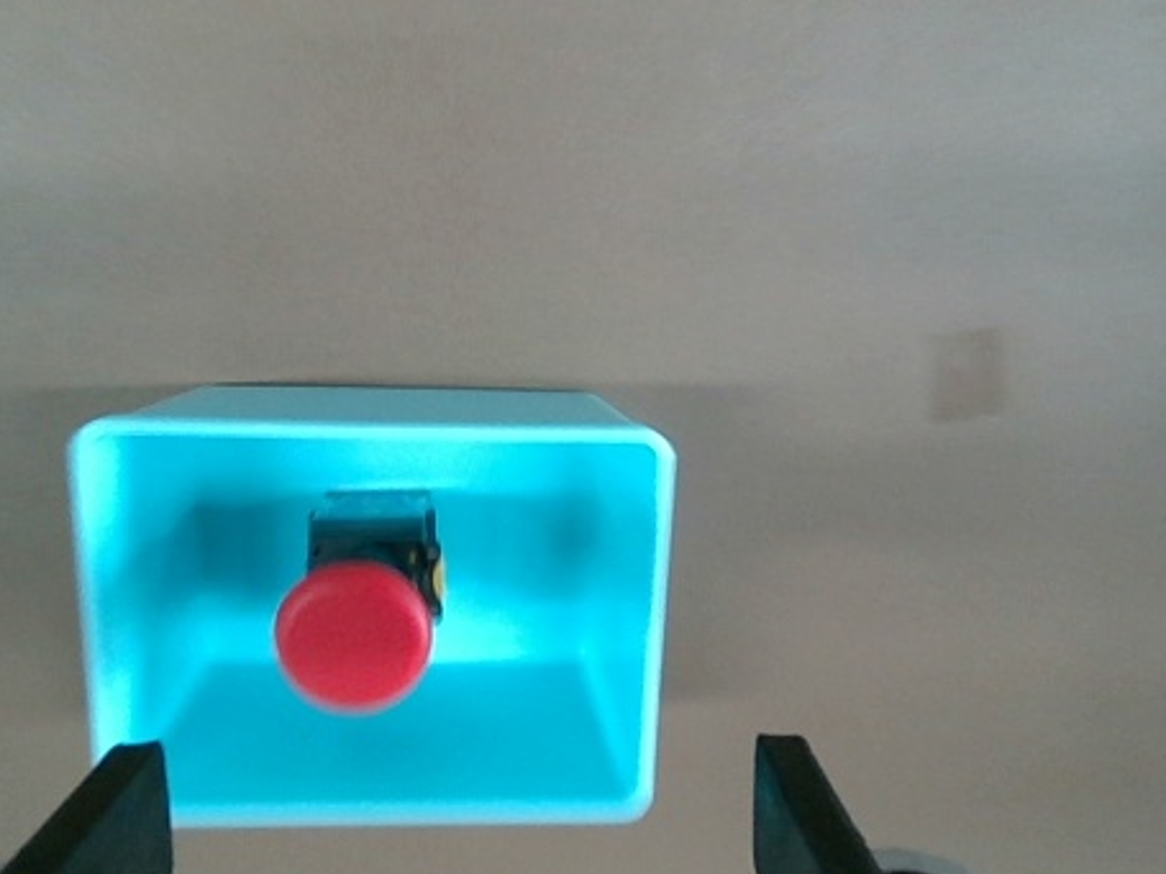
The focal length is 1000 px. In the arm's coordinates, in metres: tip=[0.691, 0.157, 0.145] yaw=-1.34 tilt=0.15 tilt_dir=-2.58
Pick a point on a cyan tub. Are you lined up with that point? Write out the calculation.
Cyan tub: at (652, 606)
Where the gripper would land: (473, 465)
Gap right in the image ≈ 0.047 m
Gap up in the image ≈ -0.018 m
Image right, in the arm's axes = (cos(yaw), sin(yaw)) = (cos(-1.34), sin(-1.34)) = (0.229, -0.973)
Image up, in the arm's axes = (-sin(yaw), cos(yaw)) = (0.973, 0.229)
Move = gap right × image right + gap up × image up = 0.047 × (0.229, -0.973) + (-0.018) × (0.973, 0.229) = (-0.007, -0.050) m
Goal = tip + move = (0.691, 0.157) + (-0.007, -0.050) = (0.684, 0.107) m
Length of the move = √((-0.007)² + (-0.050)²) = 0.050 m
Lined up (within 0.02 m)? 0.050 ≥ 0.02, so no
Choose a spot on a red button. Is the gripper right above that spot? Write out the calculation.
Red button: at (354, 634)
Where the gripper would land: (473, 465)
Gap right in the image ≈ -0.030 m
Gap up in the image ≈ -0.018 m
Image right, in the arm's axes = (cos(yaw), sin(yaw)) = (cos(-1.34), sin(-1.34)) = (0.229, -0.973)
Image up, in the arm's axes = (-sin(yaw), cos(yaw)) = (0.973, 0.229)
Move = gap right × image right + gap up × image up = -0.030 × (0.229, -0.973) + (-0.018) × (0.973, 0.229) = (-0.024, 0.025) m
Goal = tip + move = (0.691, 0.157) + (-0.024, 0.025) = (0.667, 0.182) m
Length of the move = √((-0.024)² + 0.025²) = 0.035 m
Lined up (within 0.02 m)? 0.035 ≥ 0.02, so no
